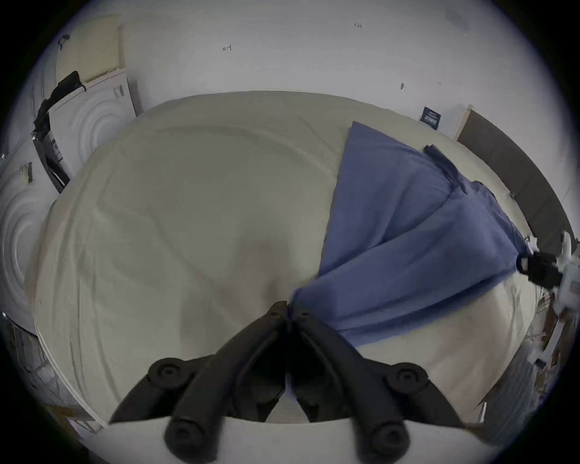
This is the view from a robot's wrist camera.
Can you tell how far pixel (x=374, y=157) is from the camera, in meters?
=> 0.239
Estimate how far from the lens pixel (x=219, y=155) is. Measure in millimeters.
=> 224
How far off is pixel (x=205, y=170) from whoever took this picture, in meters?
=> 0.202
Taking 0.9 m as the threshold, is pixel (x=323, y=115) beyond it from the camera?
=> no
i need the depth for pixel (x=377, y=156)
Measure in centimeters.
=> 24.1
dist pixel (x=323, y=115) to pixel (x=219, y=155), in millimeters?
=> 315
